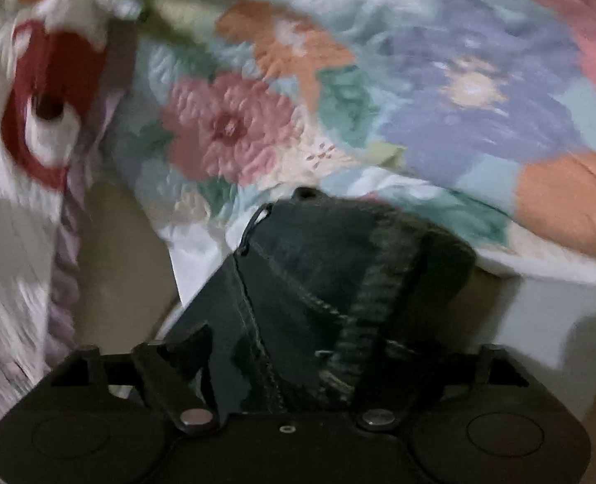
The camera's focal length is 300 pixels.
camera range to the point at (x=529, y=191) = 10.6 centimetres
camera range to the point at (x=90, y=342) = 38.5 centimetres
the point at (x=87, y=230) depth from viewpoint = 34.5 centimetres
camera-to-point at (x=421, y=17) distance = 16.2 centimetres
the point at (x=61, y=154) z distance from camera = 27.7 centimetres
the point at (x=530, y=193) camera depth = 10.6 centimetres
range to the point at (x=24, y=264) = 30.6 centimetres
